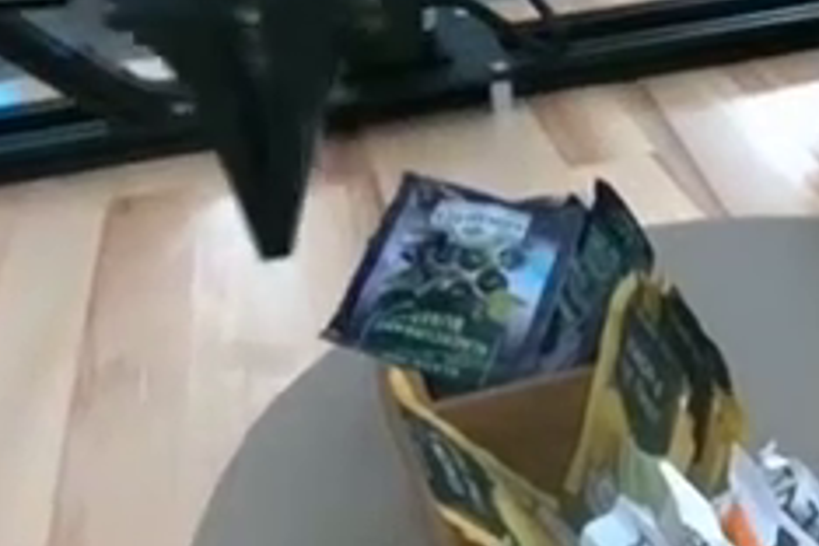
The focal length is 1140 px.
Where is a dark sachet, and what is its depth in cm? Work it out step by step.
Location: (456, 281)
Edge pixels: (376, 235), (550, 319)
Apparent size = √((550 - 376)² + (319 - 235)²) = 193 px
Physical size ≈ 5.7 cm
Depth = focal length × physical size / apparent size = 1140 × 5.7 / 193 = 33.7 cm
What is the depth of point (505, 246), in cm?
33.9
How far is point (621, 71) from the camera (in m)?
0.653
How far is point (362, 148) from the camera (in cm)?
61.4
